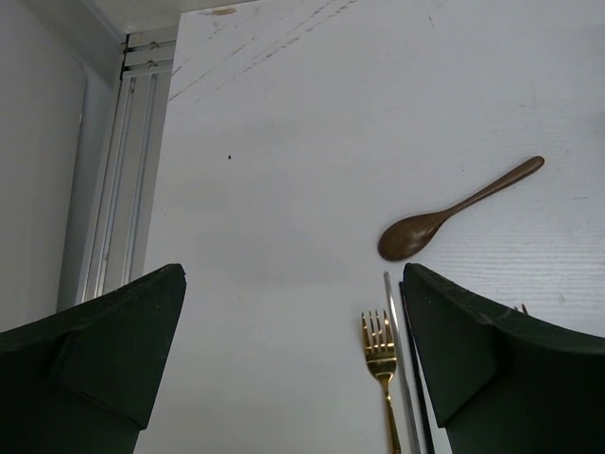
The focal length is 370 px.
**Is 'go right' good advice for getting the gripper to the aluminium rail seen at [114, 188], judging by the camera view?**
no

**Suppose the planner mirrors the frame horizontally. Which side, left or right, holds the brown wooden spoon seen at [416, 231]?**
left

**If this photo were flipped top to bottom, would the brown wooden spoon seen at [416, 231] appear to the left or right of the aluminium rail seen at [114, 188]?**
right

